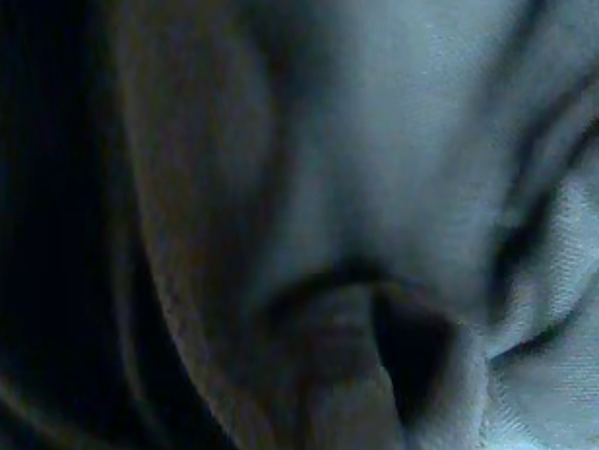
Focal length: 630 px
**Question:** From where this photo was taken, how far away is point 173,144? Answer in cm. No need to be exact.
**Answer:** 10 centimetres

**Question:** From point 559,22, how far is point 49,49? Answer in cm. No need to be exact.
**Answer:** 8 centimetres

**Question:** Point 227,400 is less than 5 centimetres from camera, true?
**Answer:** no

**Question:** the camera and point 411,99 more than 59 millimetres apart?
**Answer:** yes

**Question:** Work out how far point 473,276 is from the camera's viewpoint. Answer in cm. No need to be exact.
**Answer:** 12 centimetres

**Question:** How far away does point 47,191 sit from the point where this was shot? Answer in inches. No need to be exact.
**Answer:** 4 inches

